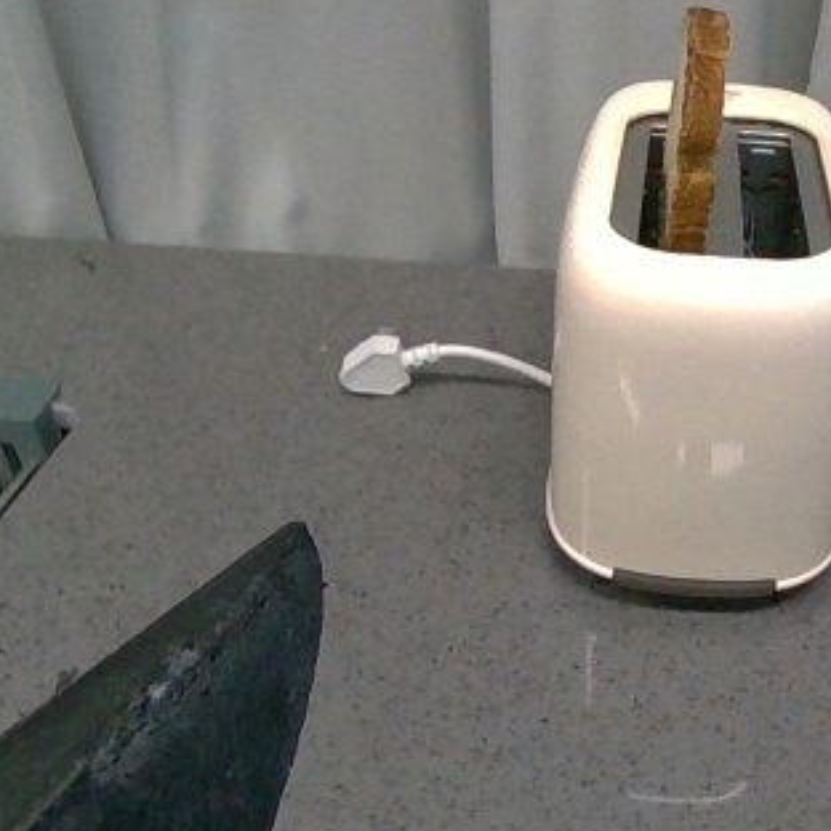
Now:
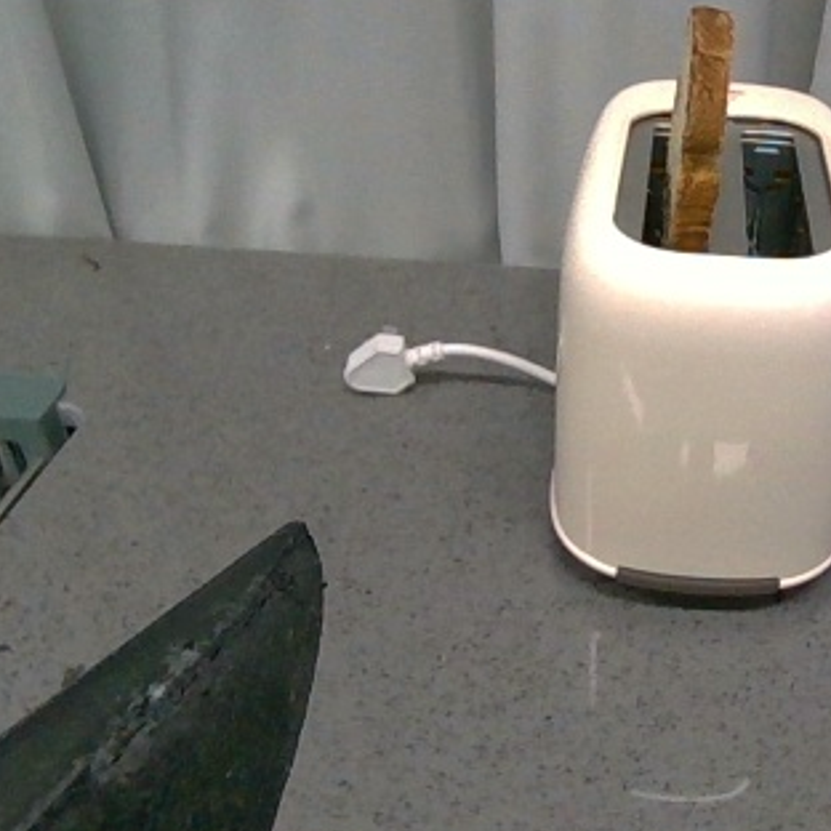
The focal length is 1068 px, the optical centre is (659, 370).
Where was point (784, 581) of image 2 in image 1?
[780, 583]
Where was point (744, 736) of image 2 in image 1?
[740, 738]
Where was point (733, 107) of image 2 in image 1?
[729, 108]
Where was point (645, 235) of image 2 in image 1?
[641, 236]
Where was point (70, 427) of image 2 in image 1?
[64, 429]
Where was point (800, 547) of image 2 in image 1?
[796, 548]
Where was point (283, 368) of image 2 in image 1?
[279, 370]
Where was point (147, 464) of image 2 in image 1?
[142, 466]
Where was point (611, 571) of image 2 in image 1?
[607, 573]
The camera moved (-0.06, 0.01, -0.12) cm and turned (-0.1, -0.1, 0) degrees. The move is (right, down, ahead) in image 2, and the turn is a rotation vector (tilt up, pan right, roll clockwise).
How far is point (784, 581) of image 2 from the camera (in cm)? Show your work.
Same point in image 1: (780, 583)
Lens distortion: small
With the camera's turn undone = (780, 583) rotated by (0.1, 0.1, 0) degrees = (782, 581)
Parallax in x = 782 - 784 = -2 px, too small to triangulate
Depth: about 46.3 cm
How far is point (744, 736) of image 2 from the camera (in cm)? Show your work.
Same point in image 1: (740, 738)
Lens distortion: small
With the camera's turn undone = (740, 738) rotated by (0.1, 0.1, 0) degrees = (742, 736)
Parallax in x = 742 - 744 = -2 px, too small to triangulate
Depth: about 41.8 cm
